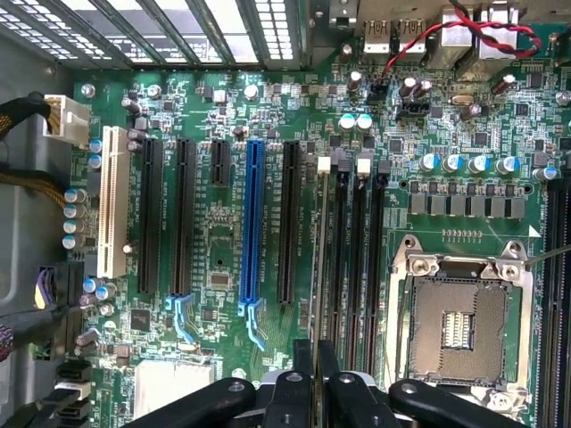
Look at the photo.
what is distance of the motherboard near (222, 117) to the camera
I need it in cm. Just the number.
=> 20.6
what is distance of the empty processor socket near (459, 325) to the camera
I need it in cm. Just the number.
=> 19.3
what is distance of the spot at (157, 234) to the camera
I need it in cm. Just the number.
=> 20.7
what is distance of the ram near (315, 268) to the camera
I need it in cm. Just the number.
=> 20.0
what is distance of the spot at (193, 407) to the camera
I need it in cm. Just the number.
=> 8.2
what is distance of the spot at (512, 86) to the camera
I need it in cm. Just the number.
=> 19.1
